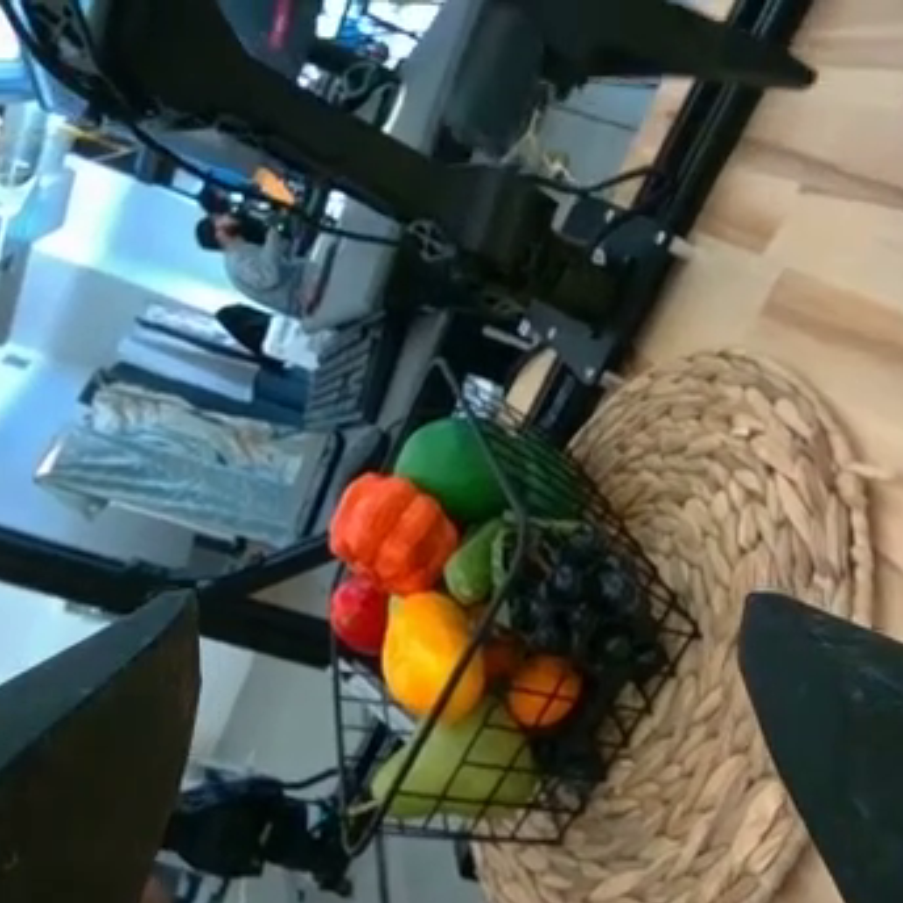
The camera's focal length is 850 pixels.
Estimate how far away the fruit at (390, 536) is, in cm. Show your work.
Actual size ≈ 6.0 cm
Opposite edges: (365, 577), (419, 490)
Apparent size = √((419 - 365)² + (577 - 490)²) = 102 px
Distance from the camera = focal length × actual size / apparent size = 850 × 6.0 / 102 = 50.0 cm
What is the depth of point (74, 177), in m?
4.867
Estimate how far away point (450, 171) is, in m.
0.581
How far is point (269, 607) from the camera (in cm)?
71.9
